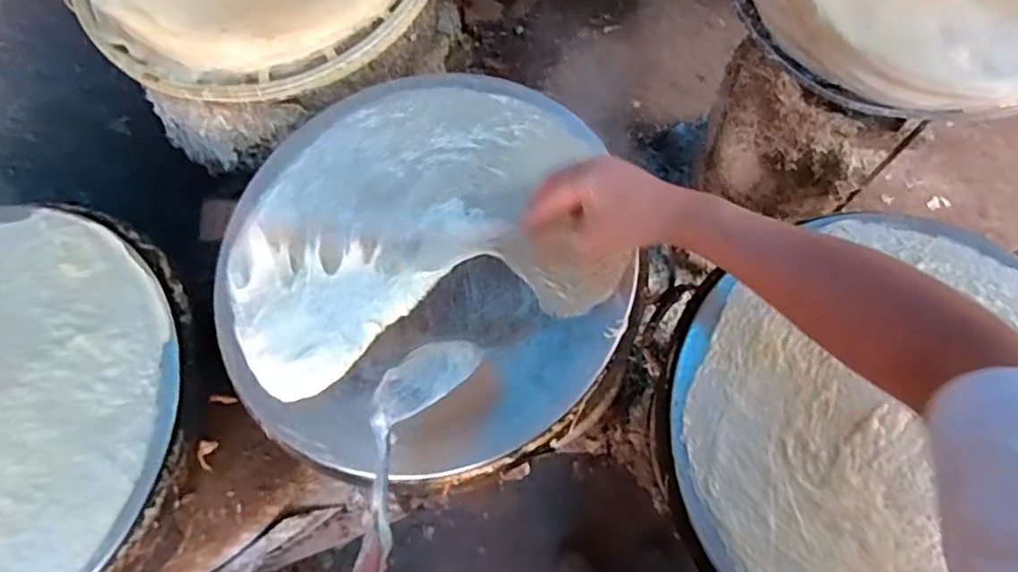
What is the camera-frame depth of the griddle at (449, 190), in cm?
53.8
